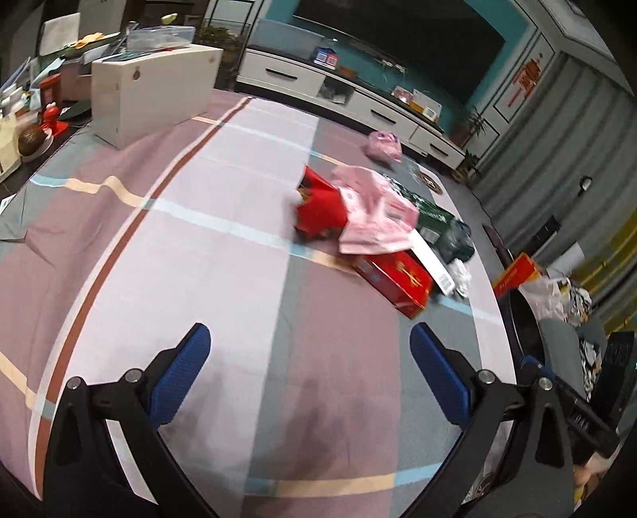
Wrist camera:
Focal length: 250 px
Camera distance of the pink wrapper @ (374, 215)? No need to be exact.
Approx. 240 mm
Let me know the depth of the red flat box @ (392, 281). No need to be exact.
Approx. 233 mm
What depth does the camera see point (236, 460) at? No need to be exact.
Approx. 113 mm
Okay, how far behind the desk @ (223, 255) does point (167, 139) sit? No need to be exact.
Approx. 61 mm
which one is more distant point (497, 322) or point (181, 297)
Point (497, 322)
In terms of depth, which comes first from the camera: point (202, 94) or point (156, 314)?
Point (156, 314)
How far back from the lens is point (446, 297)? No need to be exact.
Approx. 289 mm
